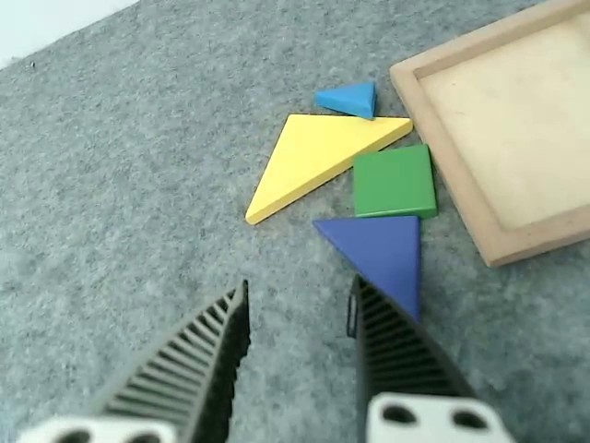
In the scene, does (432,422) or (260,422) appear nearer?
(432,422)

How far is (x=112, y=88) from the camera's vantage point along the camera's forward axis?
29.4 cm

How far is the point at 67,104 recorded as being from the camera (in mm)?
307

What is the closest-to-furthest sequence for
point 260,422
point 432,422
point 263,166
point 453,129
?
point 432,422, point 260,422, point 453,129, point 263,166

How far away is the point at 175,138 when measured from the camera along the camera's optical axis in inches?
9.72

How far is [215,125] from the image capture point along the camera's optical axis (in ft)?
0.790

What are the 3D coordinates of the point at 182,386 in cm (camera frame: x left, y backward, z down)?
(2.3, -8.4, 3.2)

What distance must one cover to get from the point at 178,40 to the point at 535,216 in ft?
0.830

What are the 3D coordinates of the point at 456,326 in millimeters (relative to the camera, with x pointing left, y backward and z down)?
(-59, -152, 36)

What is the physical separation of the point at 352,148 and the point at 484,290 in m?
0.086

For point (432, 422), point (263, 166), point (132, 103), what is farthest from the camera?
point (132, 103)

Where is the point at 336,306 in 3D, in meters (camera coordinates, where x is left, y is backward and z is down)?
(-0.017, -0.170, 0.033)

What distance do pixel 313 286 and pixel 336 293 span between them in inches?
0.41

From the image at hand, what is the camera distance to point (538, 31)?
0.193 meters

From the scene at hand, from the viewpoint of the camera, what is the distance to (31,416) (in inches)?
7.74

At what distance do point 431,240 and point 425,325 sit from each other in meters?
0.035

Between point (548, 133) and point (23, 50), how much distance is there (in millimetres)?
439

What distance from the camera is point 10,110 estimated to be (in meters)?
0.333

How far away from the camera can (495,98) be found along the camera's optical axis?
7.30 inches

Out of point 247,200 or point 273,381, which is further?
point 247,200

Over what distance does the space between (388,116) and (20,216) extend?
0.233 m

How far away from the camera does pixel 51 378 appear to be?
0.664ft

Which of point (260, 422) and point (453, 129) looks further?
point (453, 129)
